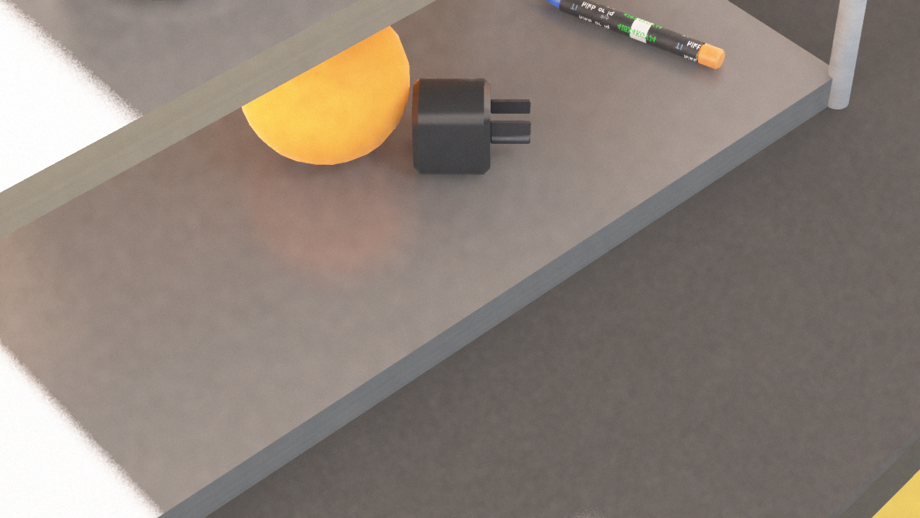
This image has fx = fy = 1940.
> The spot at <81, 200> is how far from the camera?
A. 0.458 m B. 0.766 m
B
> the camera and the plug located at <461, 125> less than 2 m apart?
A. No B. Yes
B
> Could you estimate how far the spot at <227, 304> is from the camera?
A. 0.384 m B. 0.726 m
B
